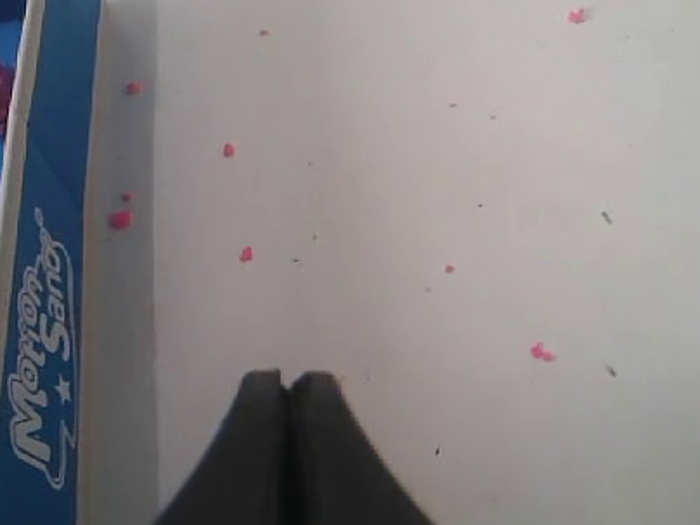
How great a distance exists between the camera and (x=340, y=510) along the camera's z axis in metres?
0.083

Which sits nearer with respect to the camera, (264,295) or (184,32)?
(264,295)

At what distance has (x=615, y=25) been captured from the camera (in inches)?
18.10

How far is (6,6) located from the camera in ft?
1.754

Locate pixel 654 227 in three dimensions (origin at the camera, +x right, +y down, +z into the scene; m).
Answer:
(0.132, -0.016, 0.387)

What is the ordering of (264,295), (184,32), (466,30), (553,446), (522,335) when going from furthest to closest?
1. (184,32)
2. (466,30)
3. (264,295)
4. (522,335)
5. (553,446)

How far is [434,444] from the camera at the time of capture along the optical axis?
0.346 m

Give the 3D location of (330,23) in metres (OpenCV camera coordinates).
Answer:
(-0.012, -0.143, 0.504)

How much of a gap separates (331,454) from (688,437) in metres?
0.274

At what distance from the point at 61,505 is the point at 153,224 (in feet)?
0.513

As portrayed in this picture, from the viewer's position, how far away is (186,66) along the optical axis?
506mm

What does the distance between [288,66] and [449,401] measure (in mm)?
229

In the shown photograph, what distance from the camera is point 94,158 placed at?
466 mm

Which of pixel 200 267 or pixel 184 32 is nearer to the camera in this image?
pixel 200 267

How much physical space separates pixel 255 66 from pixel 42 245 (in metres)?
0.186

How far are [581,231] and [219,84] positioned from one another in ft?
0.734

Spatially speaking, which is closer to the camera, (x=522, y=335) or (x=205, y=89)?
(x=522, y=335)

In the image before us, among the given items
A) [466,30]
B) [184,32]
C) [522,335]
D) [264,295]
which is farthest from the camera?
[184,32]

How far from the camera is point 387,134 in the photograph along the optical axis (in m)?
0.445

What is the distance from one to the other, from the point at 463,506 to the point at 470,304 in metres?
0.088

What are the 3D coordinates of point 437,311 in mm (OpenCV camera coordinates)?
(38, 21, 380)

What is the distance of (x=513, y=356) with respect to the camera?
0.363 meters

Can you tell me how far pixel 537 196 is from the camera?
1.335 feet
